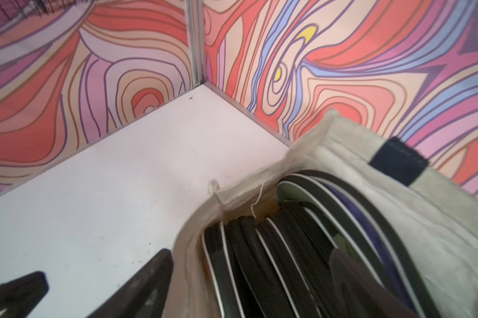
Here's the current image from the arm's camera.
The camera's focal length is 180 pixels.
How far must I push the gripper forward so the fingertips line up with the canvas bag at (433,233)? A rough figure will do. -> 6 centimetres.
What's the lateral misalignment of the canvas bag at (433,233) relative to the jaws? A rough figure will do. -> Right: 17 centimetres.
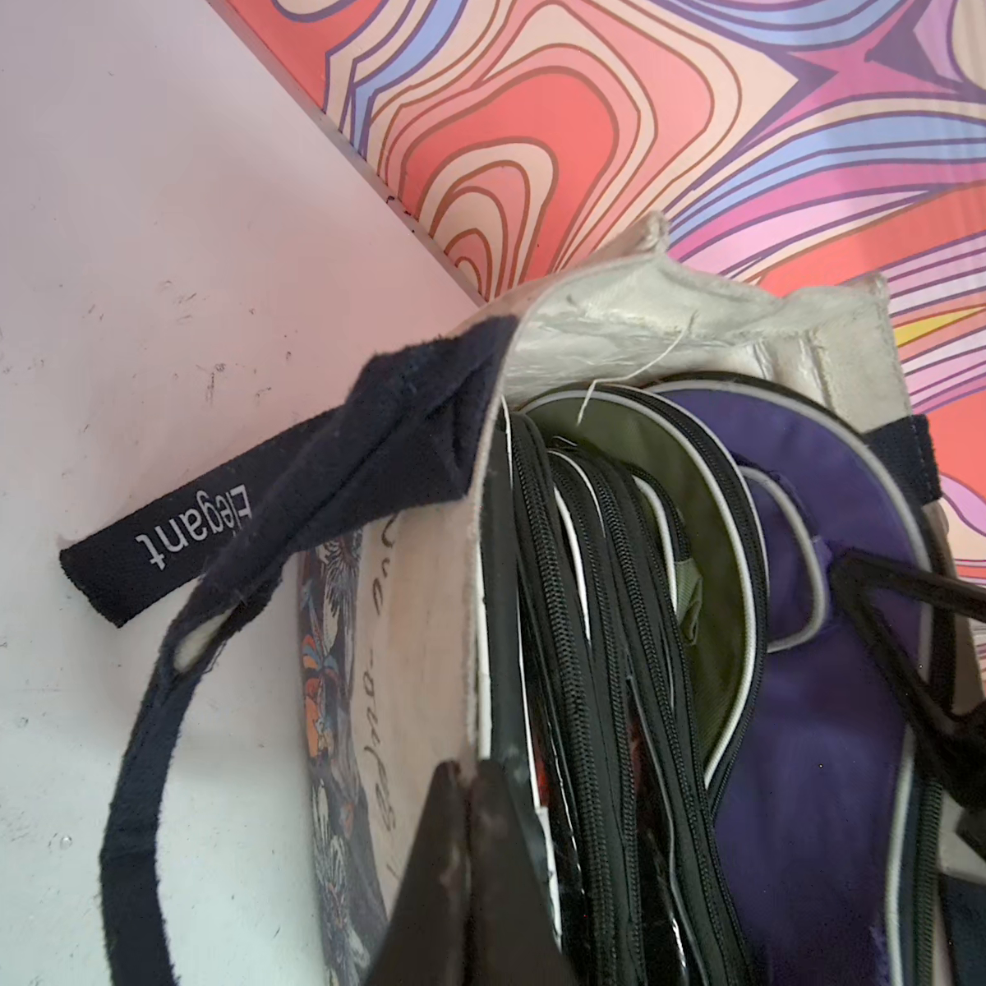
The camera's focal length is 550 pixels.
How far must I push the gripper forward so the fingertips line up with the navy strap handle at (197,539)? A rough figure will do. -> 14 centimetres.
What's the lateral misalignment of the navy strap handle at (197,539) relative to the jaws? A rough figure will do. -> Left: 11 centimetres.
